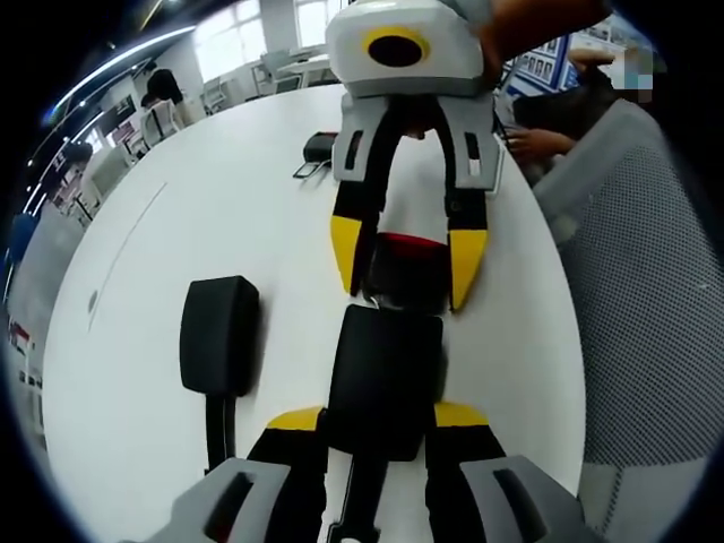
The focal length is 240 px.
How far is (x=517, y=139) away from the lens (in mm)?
457

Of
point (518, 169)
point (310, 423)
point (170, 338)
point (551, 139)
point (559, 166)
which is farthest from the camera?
point (551, 139)

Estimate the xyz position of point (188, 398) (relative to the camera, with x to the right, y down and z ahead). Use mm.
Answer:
(-130, 76, 118)

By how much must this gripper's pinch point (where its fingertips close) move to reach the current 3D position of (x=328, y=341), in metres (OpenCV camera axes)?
(-0.030, -0.028, 0.022)

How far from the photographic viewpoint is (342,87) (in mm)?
423

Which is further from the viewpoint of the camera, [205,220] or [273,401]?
[205,220]

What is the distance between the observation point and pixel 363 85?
9.9 centimetres

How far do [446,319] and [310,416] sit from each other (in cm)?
9.5

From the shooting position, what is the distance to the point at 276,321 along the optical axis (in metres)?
0.145

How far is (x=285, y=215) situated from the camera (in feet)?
0.627

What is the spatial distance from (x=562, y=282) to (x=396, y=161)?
0.196m

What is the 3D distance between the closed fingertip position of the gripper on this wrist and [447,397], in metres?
0.038

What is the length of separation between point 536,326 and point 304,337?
0.153 meters

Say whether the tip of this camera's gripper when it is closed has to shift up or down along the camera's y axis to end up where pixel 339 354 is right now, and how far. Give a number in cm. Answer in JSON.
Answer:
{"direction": "up", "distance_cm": 3.0}

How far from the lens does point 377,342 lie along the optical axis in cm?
10.2

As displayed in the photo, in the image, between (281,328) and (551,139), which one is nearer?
(281,328)

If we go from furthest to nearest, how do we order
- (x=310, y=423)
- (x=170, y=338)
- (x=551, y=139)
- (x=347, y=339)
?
1. (x=551, y=139)
2. (x=170, y=338)
3. (x=347, y=339)
4. (x=310, y=423)

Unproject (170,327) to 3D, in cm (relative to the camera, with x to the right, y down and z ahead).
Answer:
(-16.8, 3.1, 14.4)

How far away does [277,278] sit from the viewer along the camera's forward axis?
16.0 cm

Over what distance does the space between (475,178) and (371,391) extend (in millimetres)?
116

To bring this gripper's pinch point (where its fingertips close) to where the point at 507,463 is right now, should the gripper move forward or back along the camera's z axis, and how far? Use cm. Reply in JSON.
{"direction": "back", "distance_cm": 6.6}

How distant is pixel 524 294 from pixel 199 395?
0.237m

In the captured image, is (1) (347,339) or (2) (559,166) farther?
(2) (559,166)

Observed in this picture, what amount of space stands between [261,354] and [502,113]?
1.073m

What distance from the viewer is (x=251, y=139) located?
29.1cm

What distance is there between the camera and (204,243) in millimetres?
184

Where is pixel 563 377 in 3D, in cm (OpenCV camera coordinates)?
(12.8, 5.9, 11.5)
